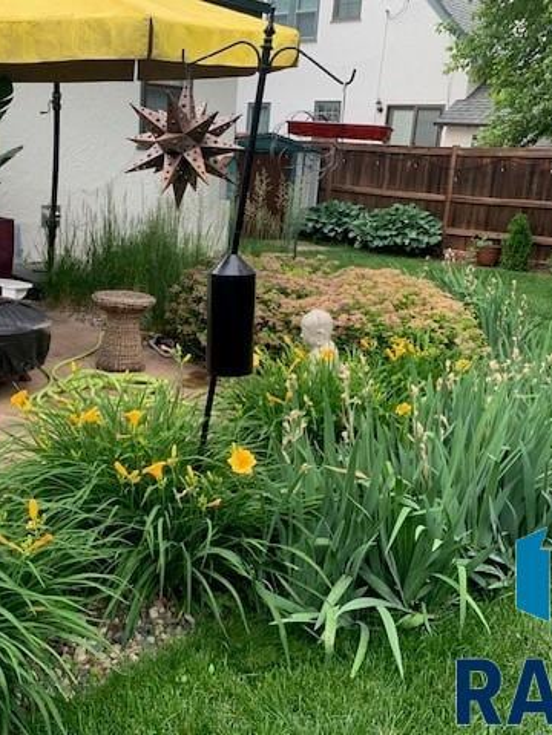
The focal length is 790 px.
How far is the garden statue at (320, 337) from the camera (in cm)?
401.6
